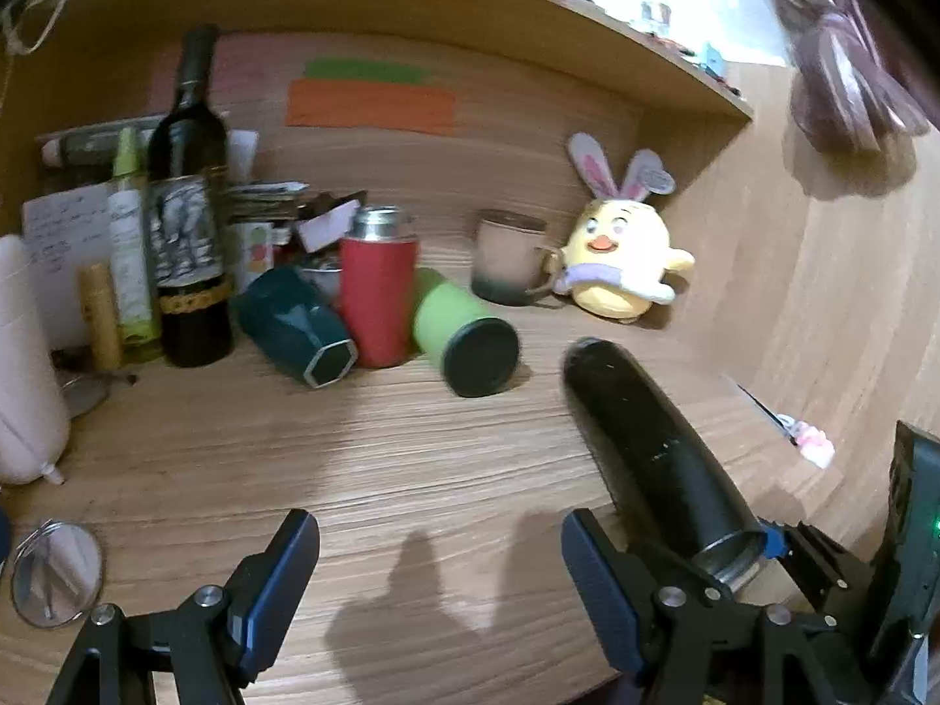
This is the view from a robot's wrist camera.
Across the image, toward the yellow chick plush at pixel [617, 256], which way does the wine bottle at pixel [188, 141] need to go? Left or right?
right

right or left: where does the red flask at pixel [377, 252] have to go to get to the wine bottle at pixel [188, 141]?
left

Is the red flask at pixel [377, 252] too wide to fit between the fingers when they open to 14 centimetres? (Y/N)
N

